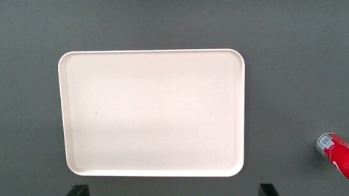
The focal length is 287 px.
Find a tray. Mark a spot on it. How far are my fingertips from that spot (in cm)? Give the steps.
Where the fingertips would meet: pixel (170, 189), depth ≈ 15.5 cm
Tray: pixel (152, 114), depth ≈ 59.3 cm
Forward = object depth - fingertip depth = 59.3 - 15.5 = 43.8 cm
Right of the fingertips ≈ -6.6 cm
Down from the fingertips ≈ -0.6 cm
Total distance = √(forward² + right² + down²) = √(43.8² + (-6.6)² + (-0.6)²) = 44.3 cm
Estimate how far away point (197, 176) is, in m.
0.61
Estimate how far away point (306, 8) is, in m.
0.55
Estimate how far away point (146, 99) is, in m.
0.59
